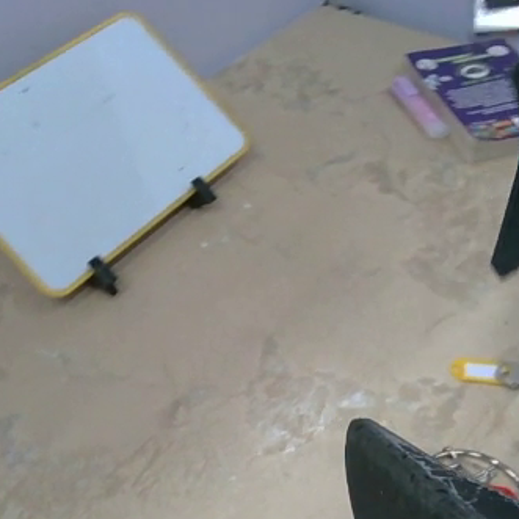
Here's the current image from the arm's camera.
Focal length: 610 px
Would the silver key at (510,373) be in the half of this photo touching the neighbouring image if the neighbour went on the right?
Yes.

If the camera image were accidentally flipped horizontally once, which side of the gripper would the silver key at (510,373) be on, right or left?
Left.

